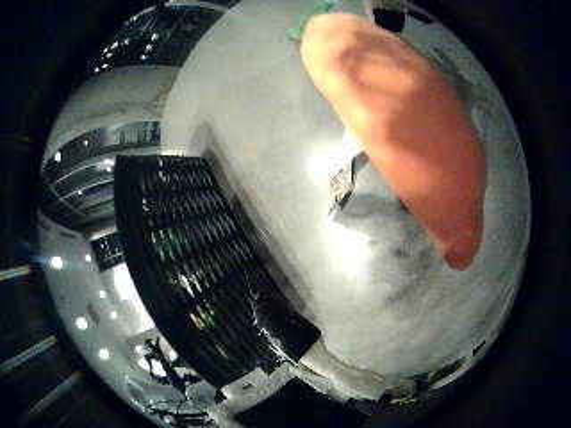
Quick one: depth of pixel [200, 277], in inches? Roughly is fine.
around 4 in

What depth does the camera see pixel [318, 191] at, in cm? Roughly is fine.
around 11 cm

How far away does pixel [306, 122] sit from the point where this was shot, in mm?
around 96 mm

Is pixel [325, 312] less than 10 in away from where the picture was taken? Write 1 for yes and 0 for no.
1

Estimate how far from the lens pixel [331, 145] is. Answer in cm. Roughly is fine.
around 9 cm

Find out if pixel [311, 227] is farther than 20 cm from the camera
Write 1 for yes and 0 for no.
0

